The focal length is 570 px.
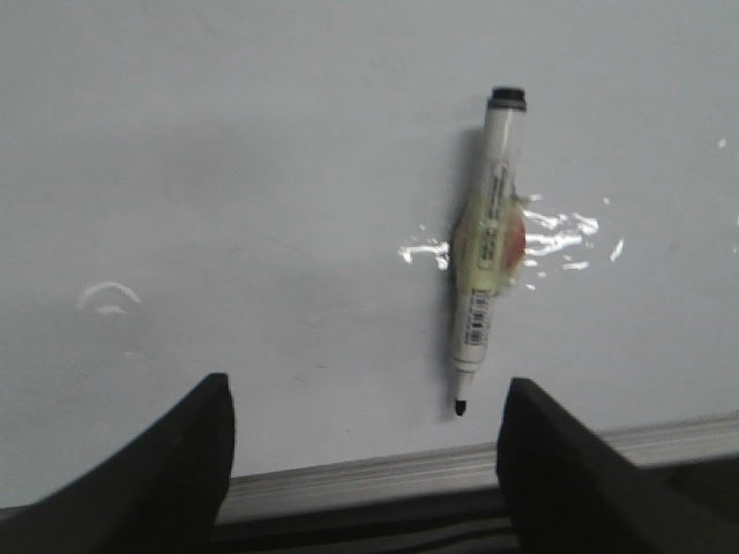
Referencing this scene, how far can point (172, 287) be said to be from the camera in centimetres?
24.8

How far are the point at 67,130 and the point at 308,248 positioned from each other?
11.2 centimetres

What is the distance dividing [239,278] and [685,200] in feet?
0.648

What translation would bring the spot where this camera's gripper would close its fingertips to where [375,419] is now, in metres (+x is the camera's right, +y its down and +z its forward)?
(0.003, 0.041, 0.140)

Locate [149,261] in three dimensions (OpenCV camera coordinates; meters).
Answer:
(-0.095, 0.003, 0.247)

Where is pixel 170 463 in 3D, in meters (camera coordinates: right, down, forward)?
(-0.028, 0.030, 0.081)

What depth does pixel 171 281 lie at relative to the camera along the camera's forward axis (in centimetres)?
24.7

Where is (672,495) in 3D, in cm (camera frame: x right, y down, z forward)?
(4.0, 3.2, 7.5)

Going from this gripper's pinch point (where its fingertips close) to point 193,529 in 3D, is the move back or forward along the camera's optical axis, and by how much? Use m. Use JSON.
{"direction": "back", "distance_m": 0.025}

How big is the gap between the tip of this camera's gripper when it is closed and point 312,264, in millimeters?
138

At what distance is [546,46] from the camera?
9.57 inches

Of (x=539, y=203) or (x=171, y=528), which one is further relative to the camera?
(x=539, y=203)

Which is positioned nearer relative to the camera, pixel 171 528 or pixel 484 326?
pixel 171 528

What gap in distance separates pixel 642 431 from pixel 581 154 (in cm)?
12.8

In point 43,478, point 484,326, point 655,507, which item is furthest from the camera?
point 43,478

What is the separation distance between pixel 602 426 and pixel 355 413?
0.112 metres

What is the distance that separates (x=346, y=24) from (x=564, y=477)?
206 mm

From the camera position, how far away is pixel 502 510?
26.1 cm

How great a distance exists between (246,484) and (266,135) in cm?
15.4

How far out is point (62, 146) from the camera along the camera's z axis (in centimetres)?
24.3

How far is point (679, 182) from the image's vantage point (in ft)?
0.821

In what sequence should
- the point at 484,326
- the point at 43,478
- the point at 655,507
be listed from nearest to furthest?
1. the point at 655,507
2. the point at 484,326
3. the point at 43,478

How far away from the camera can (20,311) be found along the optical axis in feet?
0.811

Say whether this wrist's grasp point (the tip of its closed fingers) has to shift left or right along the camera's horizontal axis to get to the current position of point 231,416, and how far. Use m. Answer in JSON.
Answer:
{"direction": "left", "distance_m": 0.027}

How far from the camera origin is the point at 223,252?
9.73 inches

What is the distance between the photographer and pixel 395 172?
0.807 ft
